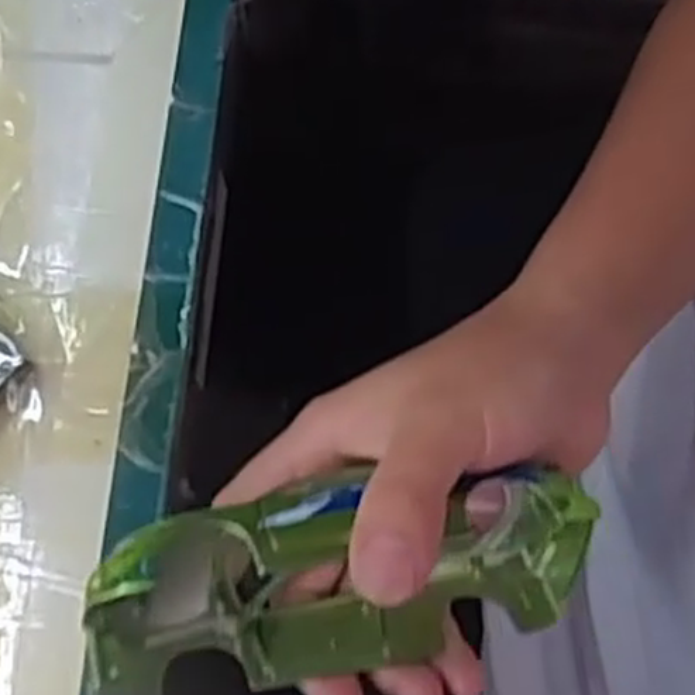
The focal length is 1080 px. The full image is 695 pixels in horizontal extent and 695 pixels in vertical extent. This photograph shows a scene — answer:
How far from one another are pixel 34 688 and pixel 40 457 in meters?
0.067

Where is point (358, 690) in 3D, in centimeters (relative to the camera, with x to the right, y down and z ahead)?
(0.3, 9.0, 29.3)

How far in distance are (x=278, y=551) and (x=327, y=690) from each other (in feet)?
0.168

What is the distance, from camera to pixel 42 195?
14.11 inches

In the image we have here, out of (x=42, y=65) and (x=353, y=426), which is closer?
(x=353, y=426)

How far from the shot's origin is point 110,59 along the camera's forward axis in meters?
0.369

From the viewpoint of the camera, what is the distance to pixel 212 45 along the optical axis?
0.370m

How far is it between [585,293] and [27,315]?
0.175m

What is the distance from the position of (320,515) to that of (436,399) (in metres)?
0.040

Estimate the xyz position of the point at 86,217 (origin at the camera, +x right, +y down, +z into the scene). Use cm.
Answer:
(-8.6, -4.3, 35.6)

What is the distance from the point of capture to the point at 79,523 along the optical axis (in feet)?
1.087

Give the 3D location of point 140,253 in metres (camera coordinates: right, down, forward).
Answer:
(-0.068, -0.031, 0.353)

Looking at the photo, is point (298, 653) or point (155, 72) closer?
point (298, 653)

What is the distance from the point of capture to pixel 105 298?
0.348m

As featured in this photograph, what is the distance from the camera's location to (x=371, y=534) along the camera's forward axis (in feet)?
0.832

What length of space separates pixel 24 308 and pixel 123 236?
0.039 meters

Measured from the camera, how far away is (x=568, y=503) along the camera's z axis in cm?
28.0

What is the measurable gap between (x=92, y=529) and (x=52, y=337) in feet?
0.203

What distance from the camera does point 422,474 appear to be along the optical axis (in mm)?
260

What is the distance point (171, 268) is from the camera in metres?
0.353
